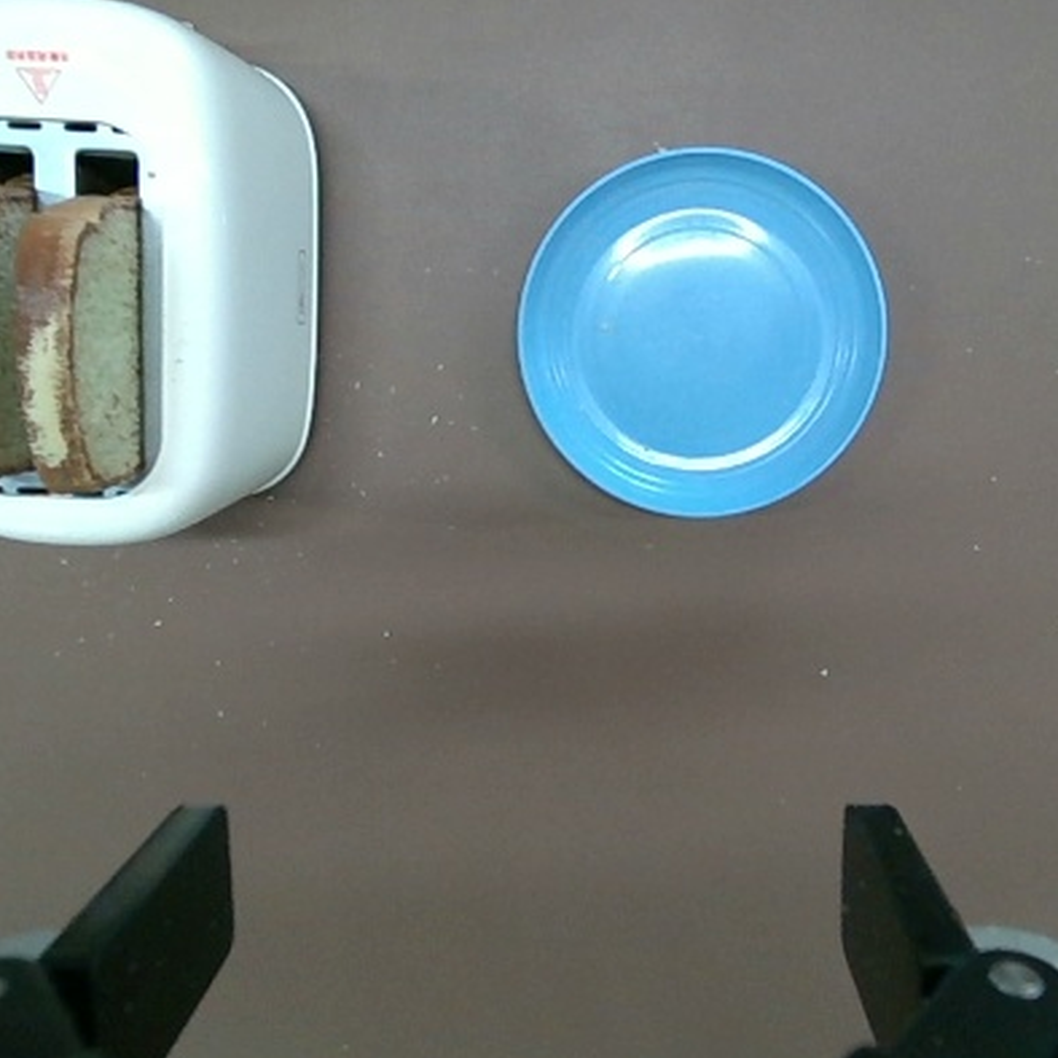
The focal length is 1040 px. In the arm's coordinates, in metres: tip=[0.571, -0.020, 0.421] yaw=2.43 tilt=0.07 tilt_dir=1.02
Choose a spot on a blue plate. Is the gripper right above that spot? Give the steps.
Blue plate: pixel (699, 312)
Going straight down, the gripper lands at: (578, 427)
Error right in the image ~ 0.069 m
Error up in the image ~ 0.061 m
Image right, in the arm's axes = (cos(yaw), sin(yaw)) = (cos(2.43), sin(2.43)) = (-0.757, 0.653)
Image up, in the arm's axes = (-sin(yaw), cos(yaw)) = (-0.653, -0.757)
Move = error right * image right + error up * image up = 0.069 * (-0.757, 0.653) + 0.061 * (-0.653, -0.757) = (-0.092, -0.001) m
New position = tip + move = (0.571, -0.020) + (-0.092, -0.001) = (0.479, -0.021) m
Length of the move = sqrt((-0.092)**2 + (-0.001)**2) = 0.092 m
Lined up (within 0.02 m)? 0.092 >= 0.02, so no
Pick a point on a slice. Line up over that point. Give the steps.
Slice: pixel (79, 248)
Going straight down, the gripper lands at: (578, 427)
Error right in the image ~ -0.164 m
Error up in the image ~ 0.097 m
Image right, in the arm's axes = (cos(yaw), sin(yaw)) = (cos(2.43), sin(2.43)) = (-0.757, 0.653)
Image up, in the arm's axes = (-sin(yaw), cos(yaw)) = (-0.653, -0.757)
Move = error right * image right + error up * image up = -0.164 * (-0.757, 0.653) + 0.097 * (-0.653, -0.757) = (0.061, -0.181) m
New position = tip + move = (0.571, -0.020) + (0.061, -0.181) = (0.632, -0.201) m
Length of the move = sqrt(0.061**2 + (-0.181)**2) = 0.191 m
Lined up already (within 0.02 m)? 0.191 >= 0.02, so no
